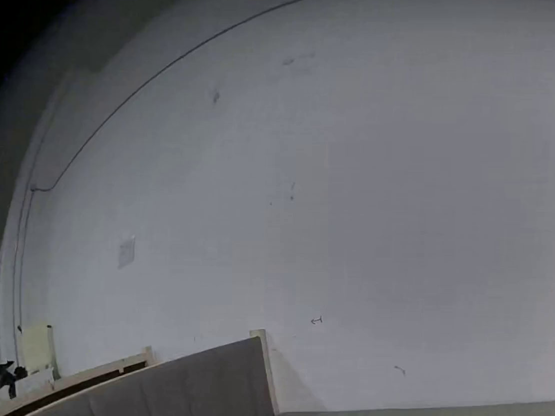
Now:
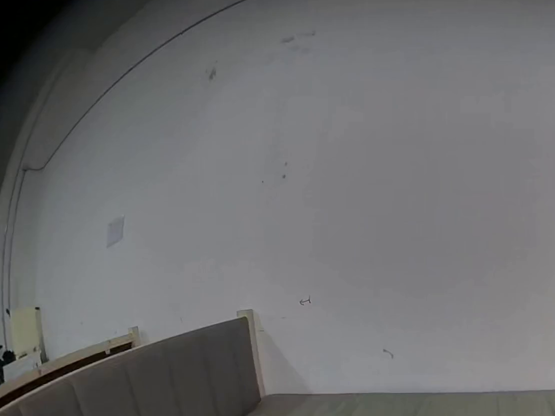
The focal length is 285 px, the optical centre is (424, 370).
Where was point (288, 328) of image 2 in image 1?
[301, 346]
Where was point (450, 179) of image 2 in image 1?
[454, 195]
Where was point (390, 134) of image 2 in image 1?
[394, 153]
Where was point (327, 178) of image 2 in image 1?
[334, 198]
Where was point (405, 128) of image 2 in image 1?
[408, 146]
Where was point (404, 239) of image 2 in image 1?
[412, 256]
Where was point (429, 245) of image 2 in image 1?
[436, 261]
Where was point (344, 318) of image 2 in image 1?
[356, 336]
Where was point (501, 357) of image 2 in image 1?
[512, 369]
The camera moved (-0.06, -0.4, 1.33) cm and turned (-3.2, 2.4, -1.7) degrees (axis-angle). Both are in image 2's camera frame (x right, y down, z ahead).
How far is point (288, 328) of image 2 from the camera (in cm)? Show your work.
Match in image 1: (301, 346)
Lens distortion: too large to triangulate
Depth ≈ 109.4 cm
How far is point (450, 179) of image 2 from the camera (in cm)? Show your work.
Match in image 1: (454, 195)
Lens distortion: too large to triangulate
Depth ≈ 91.8 cm
